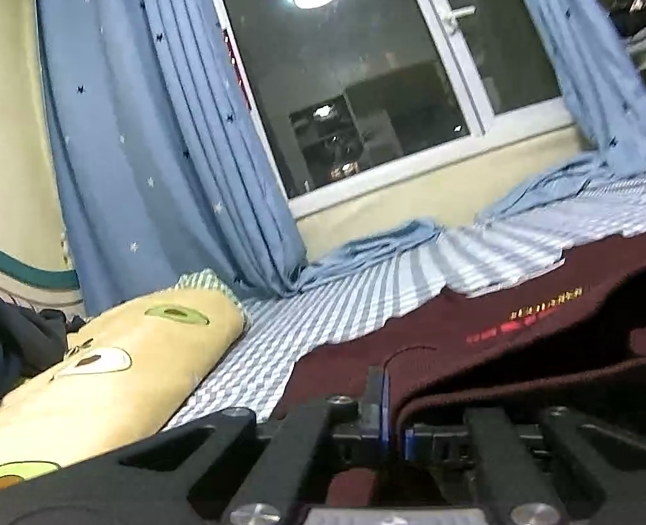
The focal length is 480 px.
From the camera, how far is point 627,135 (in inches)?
50.25

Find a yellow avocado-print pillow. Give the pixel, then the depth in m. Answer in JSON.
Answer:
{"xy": [89, 396], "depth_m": 0.575}

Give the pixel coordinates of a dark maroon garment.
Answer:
[616,313]

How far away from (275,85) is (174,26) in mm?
495

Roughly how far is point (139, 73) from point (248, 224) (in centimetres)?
75.5

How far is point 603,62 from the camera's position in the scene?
1.299 metres

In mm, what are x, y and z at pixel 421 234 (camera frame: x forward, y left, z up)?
(1620, -339, 97)

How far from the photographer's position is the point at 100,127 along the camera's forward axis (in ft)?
5.642

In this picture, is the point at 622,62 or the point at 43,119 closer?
the point at 622,62

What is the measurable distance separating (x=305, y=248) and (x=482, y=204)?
671 mm

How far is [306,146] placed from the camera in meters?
1.859

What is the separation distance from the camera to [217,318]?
1054 millimetres

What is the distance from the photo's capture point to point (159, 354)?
764 millimetres

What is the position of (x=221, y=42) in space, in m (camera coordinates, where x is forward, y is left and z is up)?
(1.625, 0.404, 0.809)

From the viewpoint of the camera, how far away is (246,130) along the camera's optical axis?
1.597 m

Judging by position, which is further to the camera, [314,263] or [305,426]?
[314,263]

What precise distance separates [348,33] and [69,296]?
1520mm

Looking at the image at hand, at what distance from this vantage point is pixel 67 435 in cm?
48.8

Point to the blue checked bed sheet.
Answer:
(391, 287)

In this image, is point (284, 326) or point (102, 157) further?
point (102, 157)
